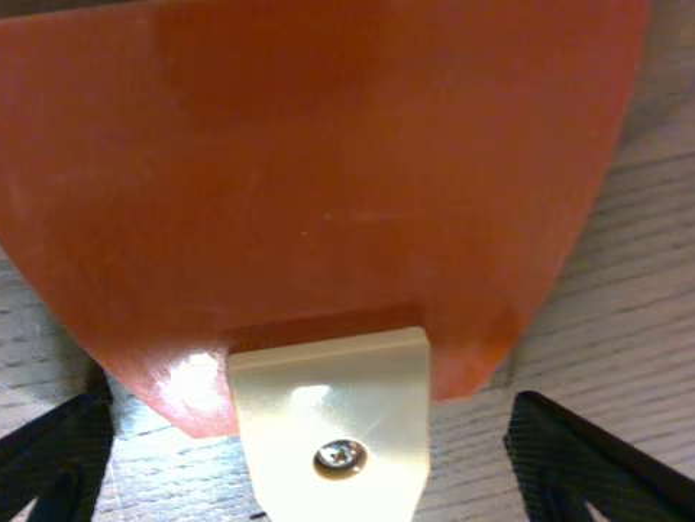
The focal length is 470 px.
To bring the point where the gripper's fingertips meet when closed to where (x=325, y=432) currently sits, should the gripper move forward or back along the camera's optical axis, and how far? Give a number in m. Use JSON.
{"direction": "back", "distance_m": 0.018}

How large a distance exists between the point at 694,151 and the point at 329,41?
72 millimetres

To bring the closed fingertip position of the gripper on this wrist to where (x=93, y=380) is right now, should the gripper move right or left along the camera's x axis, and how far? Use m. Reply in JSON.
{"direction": "left", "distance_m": 0.041}

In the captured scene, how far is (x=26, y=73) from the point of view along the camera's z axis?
0.185 feet

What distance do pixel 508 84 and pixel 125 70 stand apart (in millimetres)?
52

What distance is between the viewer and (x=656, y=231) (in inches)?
3.78

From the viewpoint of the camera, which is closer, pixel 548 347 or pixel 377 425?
pixel 377 425

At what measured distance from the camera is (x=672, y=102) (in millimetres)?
86

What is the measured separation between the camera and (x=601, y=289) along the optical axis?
100 millimetres

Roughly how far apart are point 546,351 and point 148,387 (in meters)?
0.08

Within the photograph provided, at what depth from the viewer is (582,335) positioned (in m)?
0.10

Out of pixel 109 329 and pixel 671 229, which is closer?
pixel 109 329

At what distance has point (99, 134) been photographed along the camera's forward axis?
6.0 centimetres

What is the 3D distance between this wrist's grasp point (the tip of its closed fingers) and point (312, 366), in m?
0.03

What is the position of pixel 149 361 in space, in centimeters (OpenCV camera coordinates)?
(-3.2, 1.6, 7.3)

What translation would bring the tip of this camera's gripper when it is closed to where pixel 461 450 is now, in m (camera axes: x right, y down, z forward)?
(0.035, 0.009, 0.017)

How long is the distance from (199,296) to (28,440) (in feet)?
0.11

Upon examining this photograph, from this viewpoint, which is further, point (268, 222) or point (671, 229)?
point (671, 229)

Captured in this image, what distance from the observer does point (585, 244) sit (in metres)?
0.10

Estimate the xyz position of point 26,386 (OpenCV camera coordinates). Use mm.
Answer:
(-63, 25, 86)

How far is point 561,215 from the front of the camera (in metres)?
0.08

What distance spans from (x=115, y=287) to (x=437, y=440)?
0.256ft

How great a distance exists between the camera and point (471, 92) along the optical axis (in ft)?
0.22

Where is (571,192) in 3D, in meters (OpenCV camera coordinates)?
(0.035, -0.011, 0.078)

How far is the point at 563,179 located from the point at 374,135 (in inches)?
1.25
